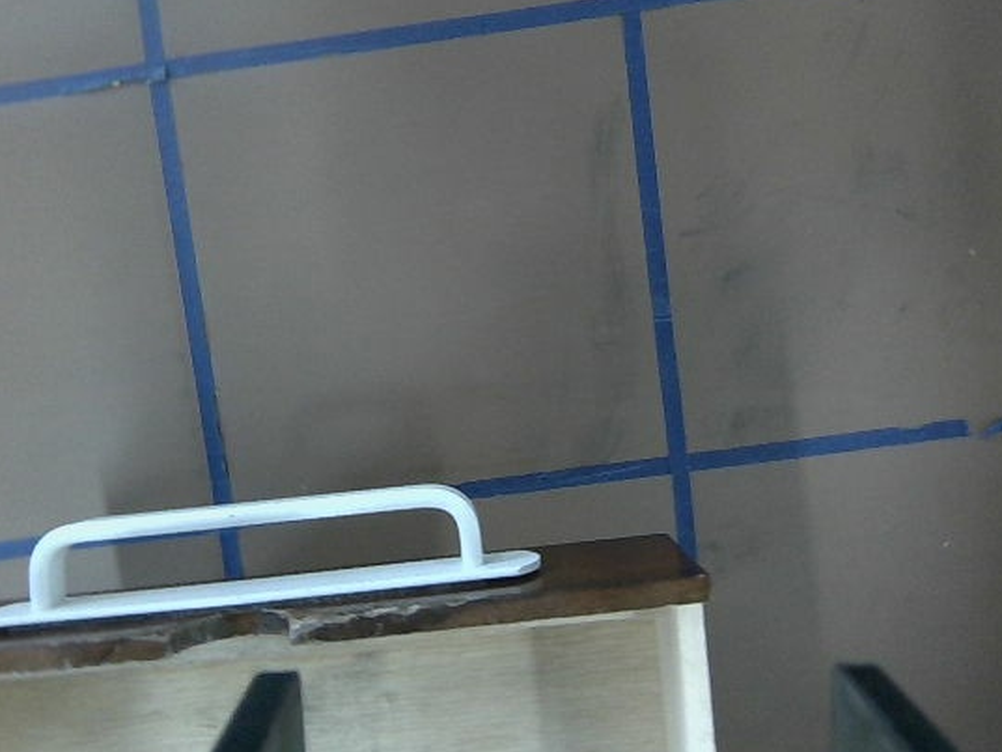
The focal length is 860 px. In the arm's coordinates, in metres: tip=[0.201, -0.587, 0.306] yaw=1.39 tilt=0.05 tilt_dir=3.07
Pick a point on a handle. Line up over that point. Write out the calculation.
Handle: at (49, 558)
Spot straight below the gripper: (523, 454)
Gap right in the image ≈ -0.177 m
Gap up in the image ≈ -0.014 m
Image right, in the arm's axes = (cos(yaw), sin(yaw)) = (cos(1.39), sin(1.39)) = (0.180, 0.984)
Image up, in the arm's axes = (-sin(yaw), cos(yaw)) = (-0.984, 0.180)
Move = gap right · image right + gap up · image up = -0.177 · (0.180, 0.984) + (-0.014) · (-0.984, 0.180) = (-0.018, -0.177) m
Target = tip + move = (0.201, -0.587) + (-0.018, -0.177) = (0.183, -0.764) m
Distance to move = √((-0.018)² + (-0.177)²) = 0.178 m
Lined up before the move (within 0.02 m)? 0.178 ≥ 0.02, so no
